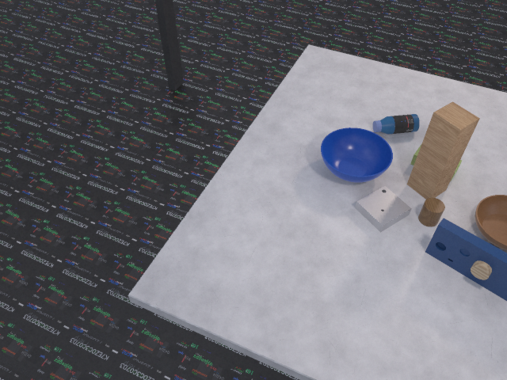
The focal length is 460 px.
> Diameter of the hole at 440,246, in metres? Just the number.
0.02
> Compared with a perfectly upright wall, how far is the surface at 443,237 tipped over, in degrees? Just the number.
0
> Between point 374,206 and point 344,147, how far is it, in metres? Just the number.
0.20
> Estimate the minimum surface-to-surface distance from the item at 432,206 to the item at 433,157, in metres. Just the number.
0.03
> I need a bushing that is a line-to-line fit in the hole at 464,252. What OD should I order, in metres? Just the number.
0.02
